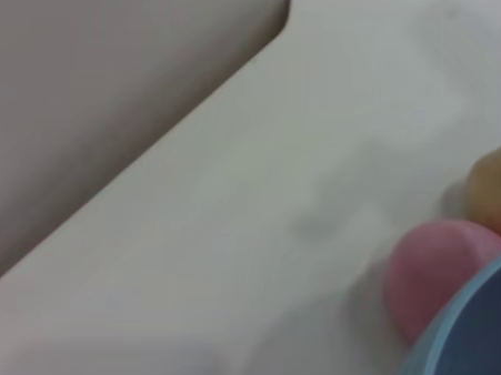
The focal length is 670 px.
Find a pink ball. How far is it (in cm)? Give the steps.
Location: (438, 255)
Endpoints: (388, 309), (475, 224)
Size in pixels = √((475 - 388)² + (309 - 224)²) = 122 px
Actual size ≈ 5.6 cm
Depth = focal length · actual size / size in pixels = 670 · 5.6 / 122 = 30.8 cm
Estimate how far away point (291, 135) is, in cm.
38.9
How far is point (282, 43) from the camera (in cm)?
43.6
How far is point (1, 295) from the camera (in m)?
0.337
